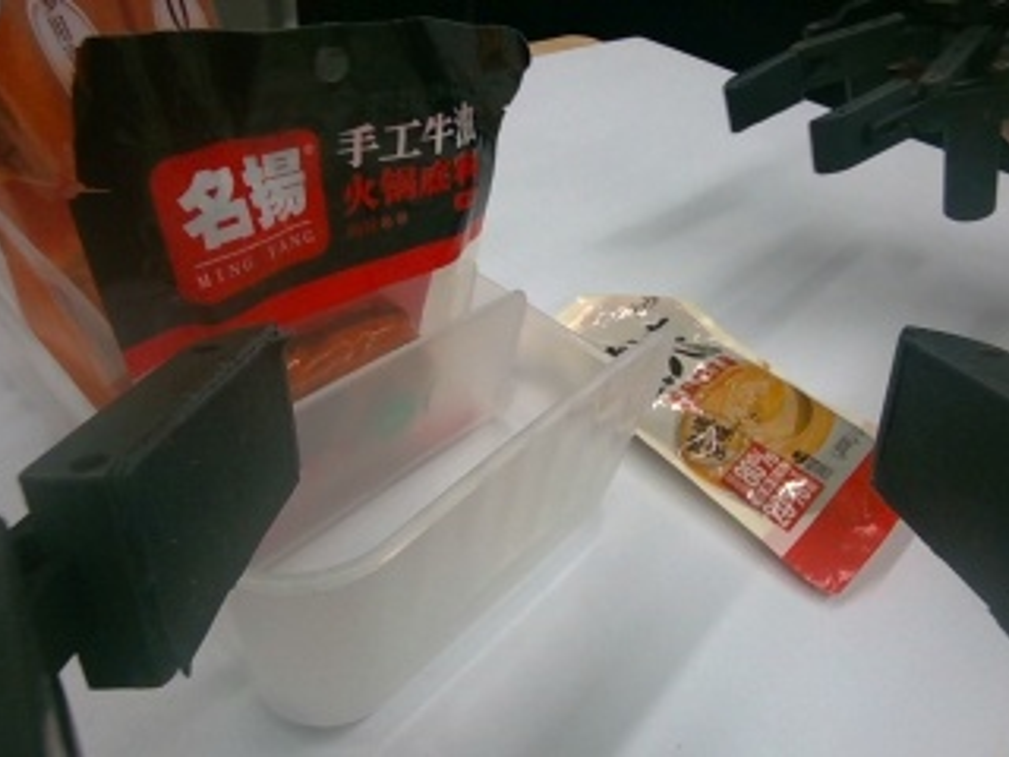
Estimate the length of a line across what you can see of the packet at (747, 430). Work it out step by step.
True size ≈ 16.0 cm
Opposite edges: (594, 296), (879, 545)
Size in the image = √((879 - 594)² + (545 - 296)²) = 378 px
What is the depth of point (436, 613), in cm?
16.5
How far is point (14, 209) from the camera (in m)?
0.155
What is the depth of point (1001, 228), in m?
0.474
